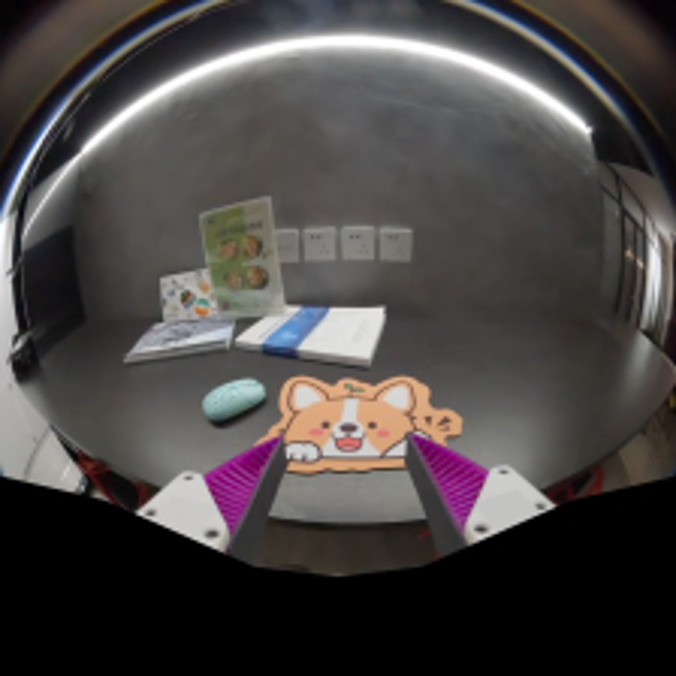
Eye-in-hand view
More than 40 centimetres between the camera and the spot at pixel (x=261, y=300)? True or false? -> True.
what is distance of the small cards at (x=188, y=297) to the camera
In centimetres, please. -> 71.9 centimetres.
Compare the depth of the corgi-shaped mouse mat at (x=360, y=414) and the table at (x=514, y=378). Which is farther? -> The table.
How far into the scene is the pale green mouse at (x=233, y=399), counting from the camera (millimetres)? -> 360 millimetres.
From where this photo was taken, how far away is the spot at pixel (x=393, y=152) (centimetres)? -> 56.7 centimetres.
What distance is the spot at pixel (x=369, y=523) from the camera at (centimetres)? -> 21.8 centimetres.
